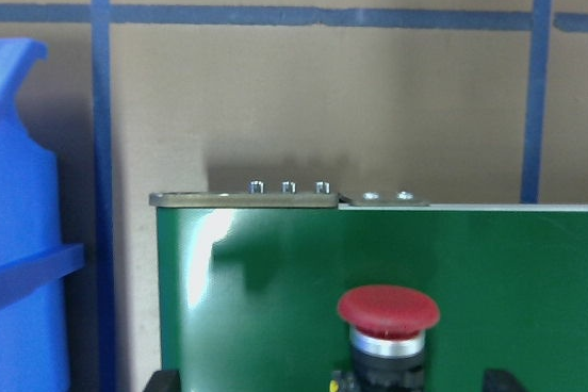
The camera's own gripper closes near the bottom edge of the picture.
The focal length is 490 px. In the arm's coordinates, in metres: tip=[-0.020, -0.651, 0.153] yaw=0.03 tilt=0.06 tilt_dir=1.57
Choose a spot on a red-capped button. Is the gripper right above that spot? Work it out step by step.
Red-capped button: pixel (391, 312)
Where the gripper would land: (327, 326)
Error right in the image ≈ 0.026 m
Error up in the image ≈ 0.007 m
Image right, in the arm's axes = (cos(yaw), sin(yaw)) = (cos(0.03), sin(0.03)) = (1.000, 0.030)
Image up, in the arm's axes = (-sin(yaw), cos(yaw)) = (-0.030, 1.000)
Move = error right × image right + error up × image up = 0.026 × (1.000, 0.030) + 0.007 × (-0.030, 1.000) = (0.026, 0.008) m
Target = tip + move = (-0.020, -0.651) + (0.026, 0.008) = (0.006, -0.643) m
Length of the move = √(0.026² + 0.008²) = 0.027 m
Lined up (within 0.02 m)? 0.027 ≥ 0.02, so no
